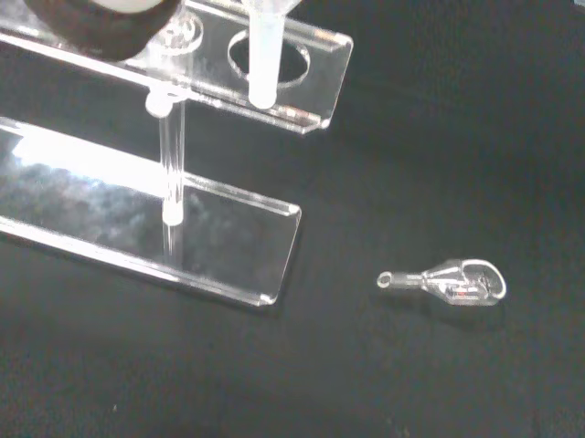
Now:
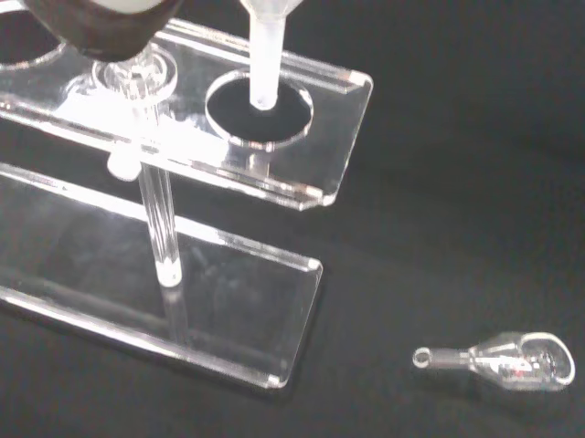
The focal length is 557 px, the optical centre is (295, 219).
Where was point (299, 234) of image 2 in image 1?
[280, 185]
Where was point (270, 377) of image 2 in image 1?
[261, 296]
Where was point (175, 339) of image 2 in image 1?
[178, 268]
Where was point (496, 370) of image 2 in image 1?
[443, 290]
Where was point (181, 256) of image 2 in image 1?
[183, 200]
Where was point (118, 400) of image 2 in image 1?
[134, 314]
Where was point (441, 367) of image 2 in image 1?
[399, 287]
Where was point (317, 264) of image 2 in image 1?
[297, 209]
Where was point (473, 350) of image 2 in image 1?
[425, 273]
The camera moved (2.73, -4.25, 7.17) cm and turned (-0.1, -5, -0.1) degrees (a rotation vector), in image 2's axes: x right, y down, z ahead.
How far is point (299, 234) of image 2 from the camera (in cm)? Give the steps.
Same point in image 1: (280, 185)
Lens distortion: small
Corrected for the turn = (280, 185) rotated by (0.1, 5, 0.1) degrees = (329, 184)
Disparity in y = 184 − 234 = -50 px
Pixels from centre = 184 − 219 = -35 px
Depth = (focal length × move down − pixels from centre × move ahead) ÷ disparity = (557 × (-4.25) − (-35) × 7.17) ÷ (-50) = (-2367.25 − (-250.95)) ÷ (-50) = -2116.3 ÷ (-50) = 42.3 cm
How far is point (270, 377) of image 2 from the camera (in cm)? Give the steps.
Same point in image 1: (261, 296)
Lens distortion: small
Corrected for the turn = (261, 296) rotated by (0.1, 5, 0.1) degrees = (310, 295)
Disparity in y = 295 − 377 = -82 px
Pixels from centre = 295 − 219 = 76 px
Depth = (focal length × move down − pixels from centre × move ahead) ÷ disparity = (557 × (-4.25) − 76 × 7.17) ÷ (-82) = (-2367.25 − 544.92) ÷ (-82) = -2912.17 ÷ (-82) = 35.5 cm
